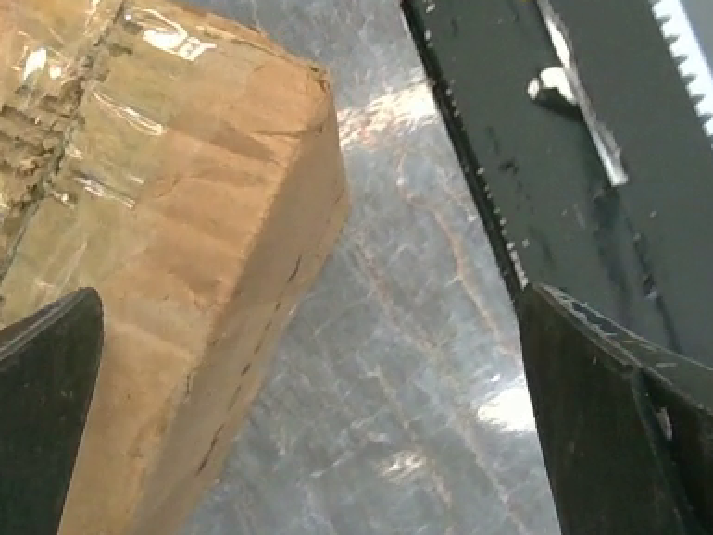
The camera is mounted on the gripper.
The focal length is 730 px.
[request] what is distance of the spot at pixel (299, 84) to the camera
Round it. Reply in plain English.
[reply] Somewhere near 6 inches.
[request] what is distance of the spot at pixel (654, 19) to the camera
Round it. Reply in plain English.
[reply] Somewhere near 15 inches.
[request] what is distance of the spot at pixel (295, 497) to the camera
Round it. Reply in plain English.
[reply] Somewhere near 15 inches.
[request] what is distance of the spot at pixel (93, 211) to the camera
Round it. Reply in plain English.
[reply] Somewhere near 6 inches.
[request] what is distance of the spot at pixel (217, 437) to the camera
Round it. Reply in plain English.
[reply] Somewhere near 11 inches.
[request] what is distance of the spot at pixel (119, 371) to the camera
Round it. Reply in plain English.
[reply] Somewhere near 6 inches.
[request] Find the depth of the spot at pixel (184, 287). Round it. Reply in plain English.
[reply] The depth is 6 inches.
